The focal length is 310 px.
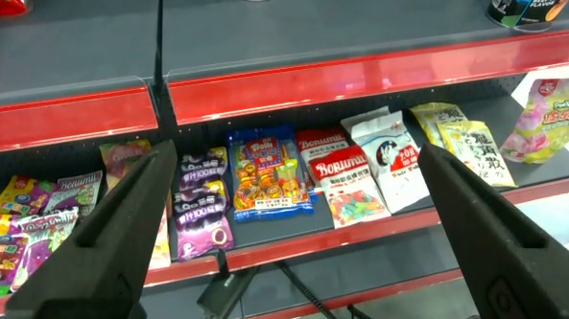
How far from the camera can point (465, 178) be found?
105mm

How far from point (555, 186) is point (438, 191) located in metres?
0.852

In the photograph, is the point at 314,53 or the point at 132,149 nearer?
the point at 314,53

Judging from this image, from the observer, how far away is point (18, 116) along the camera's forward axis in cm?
27.8

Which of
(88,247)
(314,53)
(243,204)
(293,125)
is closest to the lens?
(88,247)

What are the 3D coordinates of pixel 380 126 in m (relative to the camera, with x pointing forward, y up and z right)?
(0.747, 0.075, 0.226)

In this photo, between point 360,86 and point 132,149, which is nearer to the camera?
point 360,86

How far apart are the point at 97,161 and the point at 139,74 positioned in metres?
0.564

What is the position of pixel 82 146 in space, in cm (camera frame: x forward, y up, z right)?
(70.9, 3.1, -46.8)

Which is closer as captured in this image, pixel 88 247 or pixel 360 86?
pixel 88 247

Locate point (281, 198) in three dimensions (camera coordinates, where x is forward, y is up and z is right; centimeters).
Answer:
(64.8, -8.3, -0.7)

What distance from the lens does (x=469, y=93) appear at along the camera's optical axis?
868 millimetres

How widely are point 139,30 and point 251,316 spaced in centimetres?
83.1

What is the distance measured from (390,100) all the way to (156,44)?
0.638m

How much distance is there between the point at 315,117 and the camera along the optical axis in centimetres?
80.2

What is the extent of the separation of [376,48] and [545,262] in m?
0.283

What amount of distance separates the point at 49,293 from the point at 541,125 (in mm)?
882

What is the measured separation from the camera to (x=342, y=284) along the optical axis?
965 millimetres

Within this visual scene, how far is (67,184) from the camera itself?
2.281 feet

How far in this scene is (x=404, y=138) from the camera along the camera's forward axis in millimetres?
737

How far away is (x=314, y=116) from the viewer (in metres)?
0.799

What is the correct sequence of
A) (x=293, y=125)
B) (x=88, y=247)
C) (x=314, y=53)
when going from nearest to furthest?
(x=88, y=247)
(x=314, y=53)
(x=293, y=125)

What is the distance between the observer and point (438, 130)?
0.788 m
